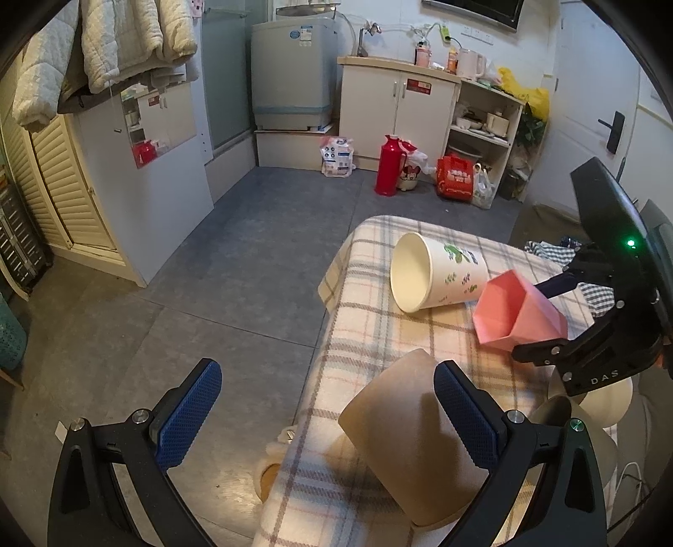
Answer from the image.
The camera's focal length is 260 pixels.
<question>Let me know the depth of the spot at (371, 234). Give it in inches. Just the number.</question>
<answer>12.4</answer>
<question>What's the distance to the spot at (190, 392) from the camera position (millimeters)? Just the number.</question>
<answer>76</answer>
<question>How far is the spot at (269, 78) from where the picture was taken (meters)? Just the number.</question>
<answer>1.179</answer>
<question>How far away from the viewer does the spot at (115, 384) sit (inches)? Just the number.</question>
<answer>24.0</answer>
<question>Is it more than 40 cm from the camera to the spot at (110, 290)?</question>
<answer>Yep.</answer>
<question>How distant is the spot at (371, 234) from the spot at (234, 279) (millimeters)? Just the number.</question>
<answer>748</answer>
